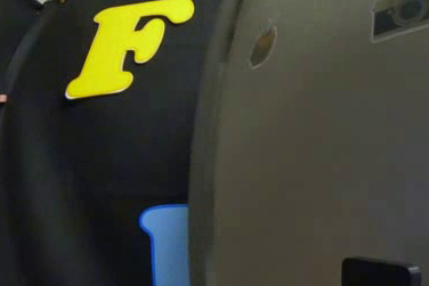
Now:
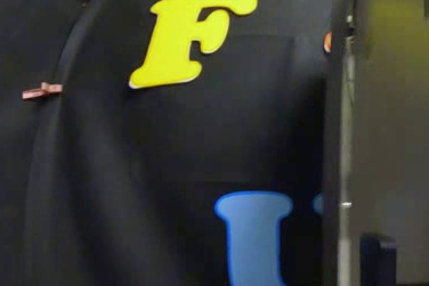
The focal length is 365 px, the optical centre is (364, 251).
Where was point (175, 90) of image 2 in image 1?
[107, 101]
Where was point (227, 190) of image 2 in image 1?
[152, 203]
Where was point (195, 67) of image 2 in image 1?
[127, 77]
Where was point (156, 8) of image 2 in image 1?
[99, 17]
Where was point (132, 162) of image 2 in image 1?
[65, 173]
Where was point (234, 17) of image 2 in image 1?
[170, 26]
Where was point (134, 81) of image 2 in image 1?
[70, 91]
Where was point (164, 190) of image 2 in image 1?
[92, 202]
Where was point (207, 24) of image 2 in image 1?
[143, 33]
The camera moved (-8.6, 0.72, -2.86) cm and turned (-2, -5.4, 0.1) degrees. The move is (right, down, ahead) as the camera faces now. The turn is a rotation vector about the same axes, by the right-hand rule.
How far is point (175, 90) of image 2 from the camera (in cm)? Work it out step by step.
In image 1: (107, 101)
Lens distortion: too large to triangulate
Depth: about 63.9 cm
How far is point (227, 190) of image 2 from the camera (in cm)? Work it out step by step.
In image 1: (152, 203)
Lens distortion: too large to triangulate
Depth: about 69.0 cm
